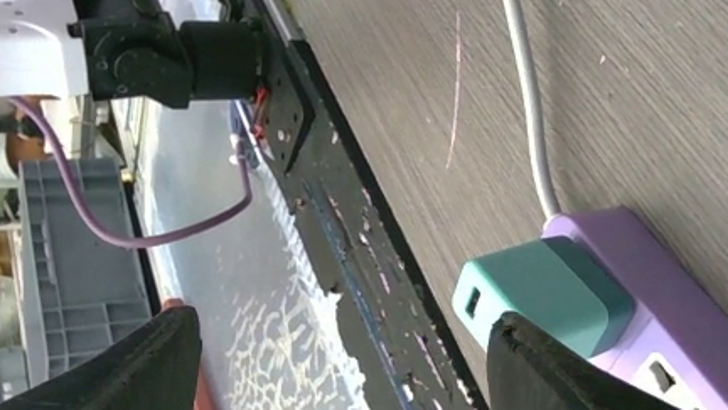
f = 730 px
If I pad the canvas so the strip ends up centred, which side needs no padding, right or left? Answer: Left
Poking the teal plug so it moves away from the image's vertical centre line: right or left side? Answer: Left
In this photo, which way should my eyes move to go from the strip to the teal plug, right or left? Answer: Left
